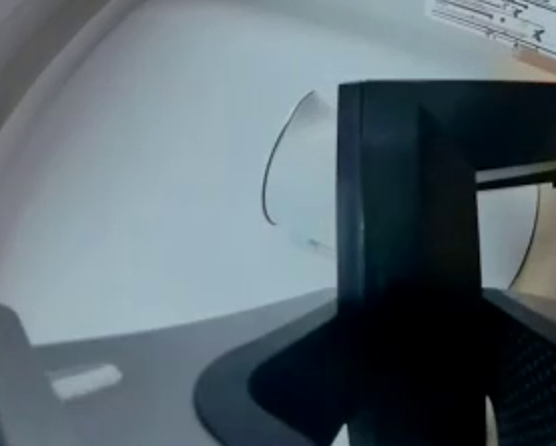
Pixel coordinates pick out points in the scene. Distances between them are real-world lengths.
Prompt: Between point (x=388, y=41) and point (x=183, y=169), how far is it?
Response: 0.892 m

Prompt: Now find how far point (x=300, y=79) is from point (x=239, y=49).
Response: 0.335 m

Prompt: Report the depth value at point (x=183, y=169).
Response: 1.103 m

